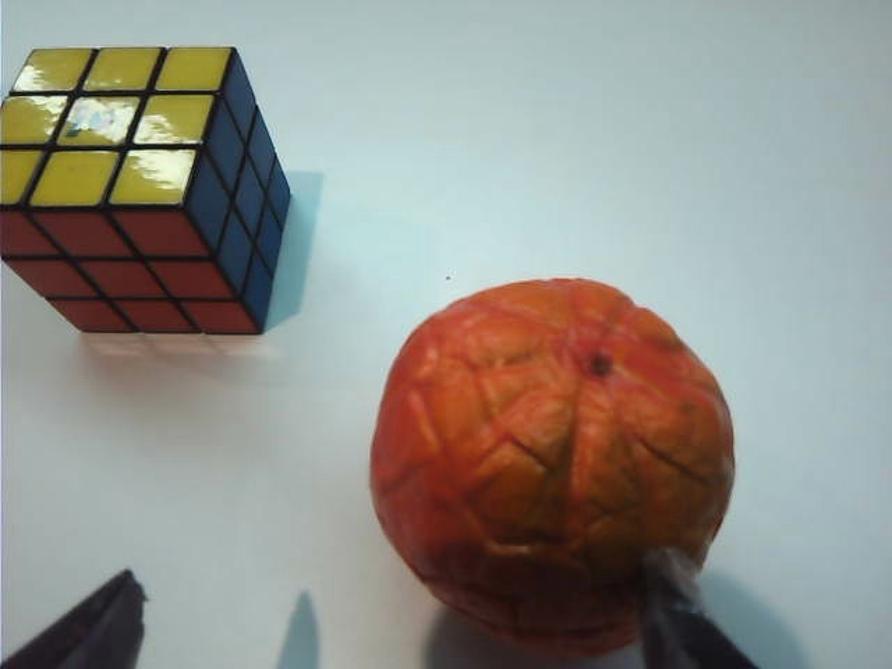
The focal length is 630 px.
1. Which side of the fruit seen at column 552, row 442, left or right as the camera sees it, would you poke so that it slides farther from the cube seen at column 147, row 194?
left
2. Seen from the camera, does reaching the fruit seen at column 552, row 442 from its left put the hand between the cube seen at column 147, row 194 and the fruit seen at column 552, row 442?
yes
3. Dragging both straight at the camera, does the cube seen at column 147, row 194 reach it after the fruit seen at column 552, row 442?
yes
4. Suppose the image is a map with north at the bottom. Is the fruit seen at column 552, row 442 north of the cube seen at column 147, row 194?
yes
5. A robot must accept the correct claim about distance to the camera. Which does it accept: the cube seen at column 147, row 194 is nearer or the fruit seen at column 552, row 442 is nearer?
the fruit is nearer
